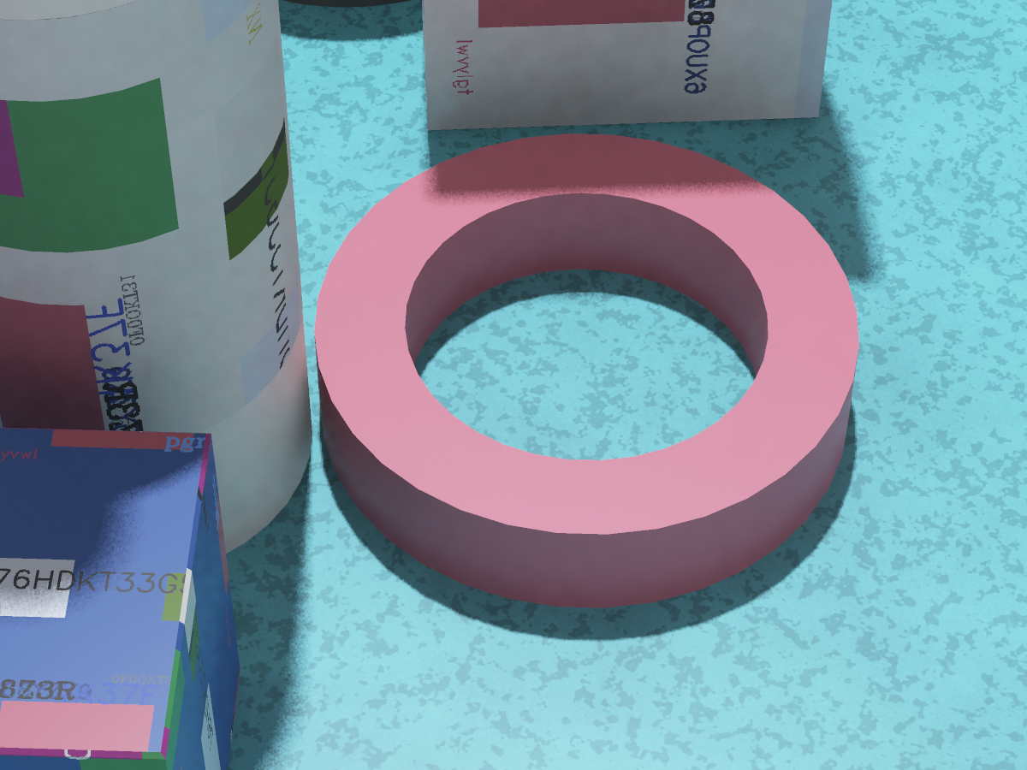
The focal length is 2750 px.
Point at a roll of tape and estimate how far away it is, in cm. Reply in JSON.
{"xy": [584, 506], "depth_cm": 54.2}
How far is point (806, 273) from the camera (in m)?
0.58
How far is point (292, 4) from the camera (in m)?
0.68
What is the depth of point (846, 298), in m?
0.58
